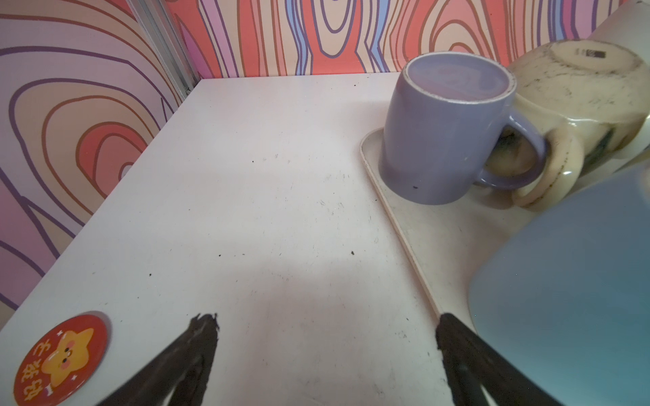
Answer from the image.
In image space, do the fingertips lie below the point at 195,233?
yes
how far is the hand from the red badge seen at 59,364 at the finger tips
18.7 cm
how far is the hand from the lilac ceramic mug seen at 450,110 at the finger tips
14.1 cm
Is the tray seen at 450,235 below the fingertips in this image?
no
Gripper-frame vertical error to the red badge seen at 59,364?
down by 6.8 cm
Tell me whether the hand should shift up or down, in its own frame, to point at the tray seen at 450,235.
down
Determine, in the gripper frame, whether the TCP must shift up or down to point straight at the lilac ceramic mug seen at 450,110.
up
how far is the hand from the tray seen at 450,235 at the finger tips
13.9 cm
